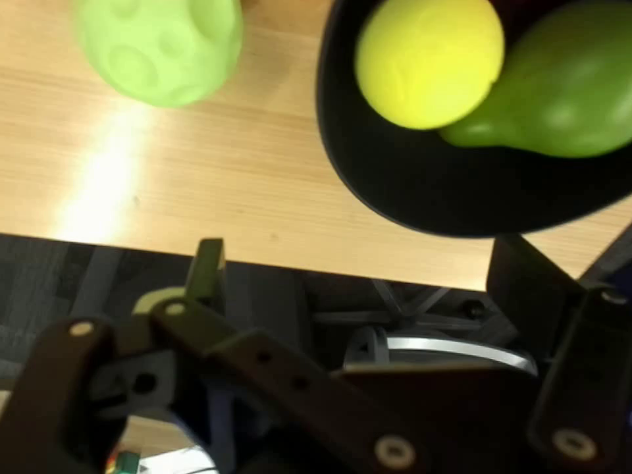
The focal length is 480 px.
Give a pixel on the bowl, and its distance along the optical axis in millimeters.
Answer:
[473, 198], 233 millimeters

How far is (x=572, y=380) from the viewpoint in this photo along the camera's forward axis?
8.4cm

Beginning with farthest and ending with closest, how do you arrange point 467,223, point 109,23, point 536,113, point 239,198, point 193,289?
point 239,198 > point 467,223 > point 536,113 > point 109,23 > point 193,289

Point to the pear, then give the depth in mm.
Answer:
[582, 86], 179 mm

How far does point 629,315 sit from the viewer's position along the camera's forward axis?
0.376 feet

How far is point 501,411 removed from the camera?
8.5 cm

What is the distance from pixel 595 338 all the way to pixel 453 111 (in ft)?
0.382

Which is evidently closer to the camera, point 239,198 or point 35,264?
point 239,198

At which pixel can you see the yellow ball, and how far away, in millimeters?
(430, 62), 176 millimeters

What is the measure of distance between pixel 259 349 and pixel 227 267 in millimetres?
1201

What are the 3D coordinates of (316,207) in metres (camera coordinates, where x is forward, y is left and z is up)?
(0.305, 0.000, 0.018)

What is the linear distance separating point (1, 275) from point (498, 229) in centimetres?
175.4

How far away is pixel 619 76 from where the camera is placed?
6.87 inches

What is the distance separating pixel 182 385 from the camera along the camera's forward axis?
115 mm

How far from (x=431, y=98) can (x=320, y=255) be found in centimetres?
16.9

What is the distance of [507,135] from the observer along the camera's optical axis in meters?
0.208

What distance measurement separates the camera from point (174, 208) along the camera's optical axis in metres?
0.303

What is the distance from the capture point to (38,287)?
160.9cm

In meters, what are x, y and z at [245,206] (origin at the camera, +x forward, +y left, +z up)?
(0.304, 0.044, 0.019)

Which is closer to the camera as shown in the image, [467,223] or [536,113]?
[536,113]
